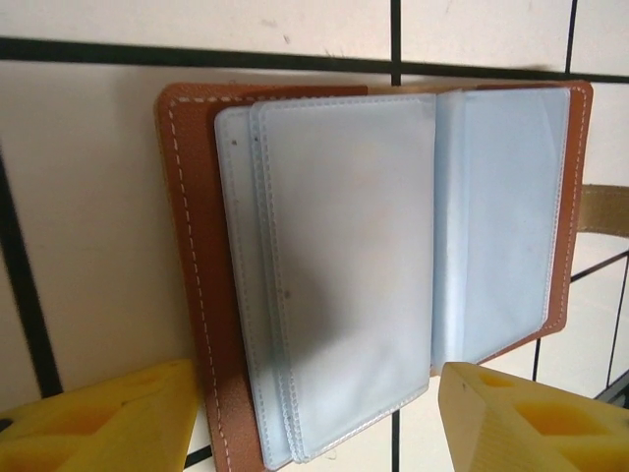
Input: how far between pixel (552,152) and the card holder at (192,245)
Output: 13.0 centimeters
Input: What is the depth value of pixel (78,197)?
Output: 7.8 centimeters
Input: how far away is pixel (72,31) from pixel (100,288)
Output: 5.1 centimeters
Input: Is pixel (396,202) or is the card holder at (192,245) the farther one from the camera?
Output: pixel (396,202)
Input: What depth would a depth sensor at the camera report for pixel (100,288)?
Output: 8.4 centimeters
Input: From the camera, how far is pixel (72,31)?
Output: 7.2 centimeters
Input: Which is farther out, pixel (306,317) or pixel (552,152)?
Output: pixel (552,152)
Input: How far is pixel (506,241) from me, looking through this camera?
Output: 13.7 centimeters
